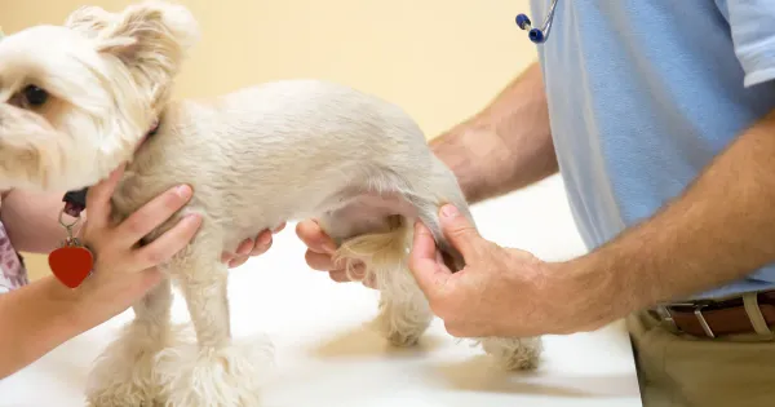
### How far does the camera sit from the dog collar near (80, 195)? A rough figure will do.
The camera sees the dog collar near (80, 195) at a depth of 34 inches.

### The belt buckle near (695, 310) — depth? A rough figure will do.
The estimated depth of the belt buckle near (695, 310) from the camera is 36 inches.

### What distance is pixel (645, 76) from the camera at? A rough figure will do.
The distance from the camera to pixel (645, 76) comes out to 35 inches.

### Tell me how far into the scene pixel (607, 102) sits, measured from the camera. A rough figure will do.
In camera coordinates, pixel (607, 102) has a depth of 36 inches.

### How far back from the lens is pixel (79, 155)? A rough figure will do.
The estimated depth of pixel (79, 155) from the camera is 32 inches.

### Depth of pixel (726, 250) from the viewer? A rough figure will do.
In camera coordinates, pixel (726, 250) has a depth of 32 inches.

